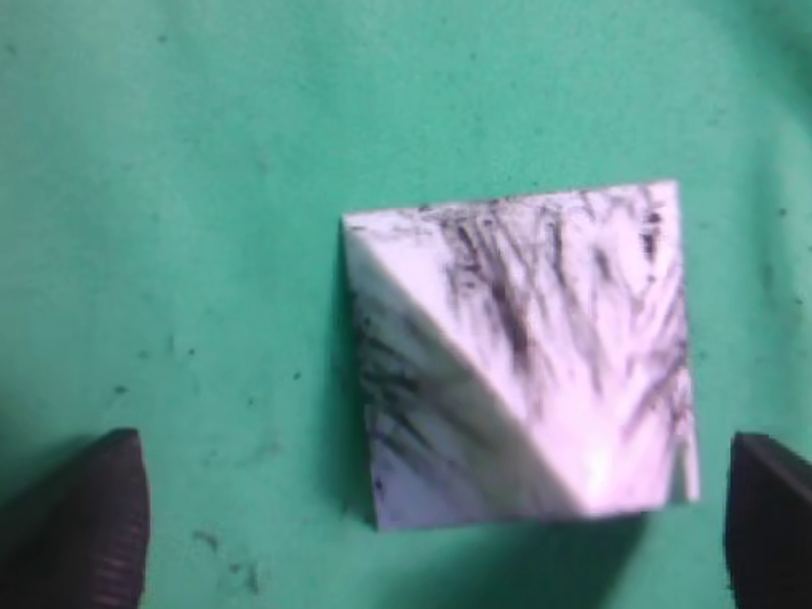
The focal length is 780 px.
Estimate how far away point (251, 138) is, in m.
0.148
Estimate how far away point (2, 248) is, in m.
0.149
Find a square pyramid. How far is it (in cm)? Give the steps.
Location: (523, 325)
Endpoints: (361, 376), (687, 344)
Size in pixels = √((687 − 361)² + (376 − 344)²) = 328 px
Physical size ≈ 6.2 cm
Distance from the camera = focal length × physical size ÷ size in pixels = 780 × 6.2 ÷ 328 = 14.7 cm
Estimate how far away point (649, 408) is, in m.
0.147
